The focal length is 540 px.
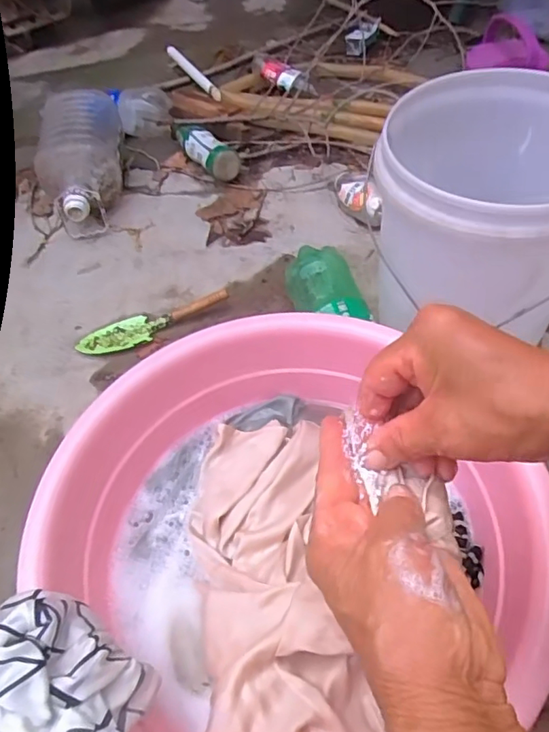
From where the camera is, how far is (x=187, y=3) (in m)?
1.701

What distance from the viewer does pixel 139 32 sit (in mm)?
1606

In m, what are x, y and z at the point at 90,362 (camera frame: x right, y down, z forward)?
(-0.296, -0.006, 0.874)

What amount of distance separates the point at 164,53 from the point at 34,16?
401 millimetres

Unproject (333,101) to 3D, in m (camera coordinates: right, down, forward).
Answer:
(0.130, -0.579, 1.188)

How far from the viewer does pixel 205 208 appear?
42.98 inches

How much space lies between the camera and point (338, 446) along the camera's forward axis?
313 mm

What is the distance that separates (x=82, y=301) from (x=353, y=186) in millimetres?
538

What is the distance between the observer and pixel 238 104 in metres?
1.218

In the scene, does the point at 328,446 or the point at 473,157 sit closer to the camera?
the point at 328,446

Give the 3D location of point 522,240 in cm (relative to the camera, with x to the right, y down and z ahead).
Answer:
(25.6, -13.0, 56.1)

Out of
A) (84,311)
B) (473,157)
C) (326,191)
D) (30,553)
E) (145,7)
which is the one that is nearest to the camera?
(30,553)

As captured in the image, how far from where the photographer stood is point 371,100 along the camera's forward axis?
1201mm

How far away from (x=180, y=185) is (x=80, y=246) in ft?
0.813

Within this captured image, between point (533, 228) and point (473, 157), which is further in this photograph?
point (473, 157)

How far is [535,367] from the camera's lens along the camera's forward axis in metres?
0.248

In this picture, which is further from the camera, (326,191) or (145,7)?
(145,7)

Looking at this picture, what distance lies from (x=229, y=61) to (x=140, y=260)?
0.753 metres

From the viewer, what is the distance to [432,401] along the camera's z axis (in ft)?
0.879

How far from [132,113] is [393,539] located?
1217 mm

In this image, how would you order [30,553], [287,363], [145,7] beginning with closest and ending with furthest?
[30,553], [287,363], [145,7]

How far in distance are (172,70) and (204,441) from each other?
118.6 centimetres

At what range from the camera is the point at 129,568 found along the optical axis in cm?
59.3
